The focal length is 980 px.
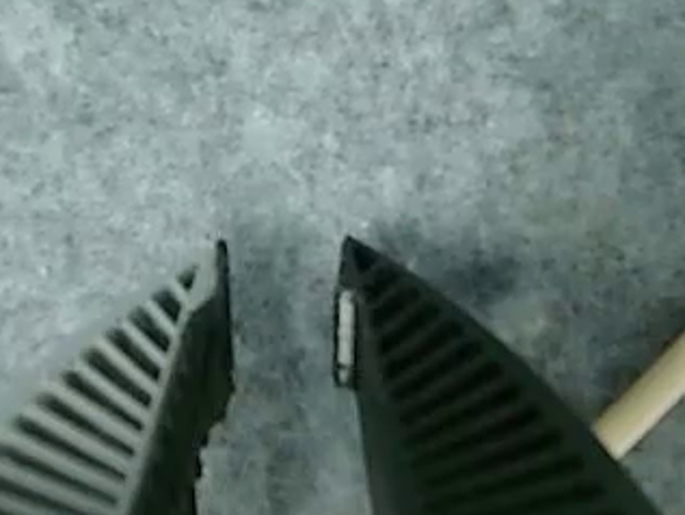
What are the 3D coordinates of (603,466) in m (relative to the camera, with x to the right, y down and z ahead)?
(0.023, 0.018, 0.089)

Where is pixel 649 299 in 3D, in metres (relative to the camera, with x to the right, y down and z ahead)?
(0.043, 0.006, 0.142)

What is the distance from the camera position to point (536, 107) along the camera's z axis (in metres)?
0.14

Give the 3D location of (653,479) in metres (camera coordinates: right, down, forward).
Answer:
(0.044, 0.031, 0.145)

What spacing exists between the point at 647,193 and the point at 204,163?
62 millimetres

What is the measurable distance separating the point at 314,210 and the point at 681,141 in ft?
0.17

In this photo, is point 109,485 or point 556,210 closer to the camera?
point 109,485

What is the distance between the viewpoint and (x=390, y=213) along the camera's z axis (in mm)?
137

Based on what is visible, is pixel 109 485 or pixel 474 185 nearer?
pixel 109 485

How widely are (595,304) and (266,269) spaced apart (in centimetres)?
4.7

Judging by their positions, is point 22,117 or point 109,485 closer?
point 109,485

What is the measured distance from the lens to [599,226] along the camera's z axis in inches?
5.51

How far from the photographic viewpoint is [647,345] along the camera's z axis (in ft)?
0.47

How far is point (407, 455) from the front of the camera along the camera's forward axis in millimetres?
91

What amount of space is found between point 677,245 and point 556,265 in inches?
0.68

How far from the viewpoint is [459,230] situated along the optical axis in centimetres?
13.9

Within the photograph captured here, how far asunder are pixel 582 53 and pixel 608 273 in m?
0.03

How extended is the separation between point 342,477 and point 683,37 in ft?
0.26

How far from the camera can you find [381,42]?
13.4 centimetres

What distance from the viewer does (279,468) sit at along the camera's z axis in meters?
0.14

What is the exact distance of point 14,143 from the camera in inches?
5.22
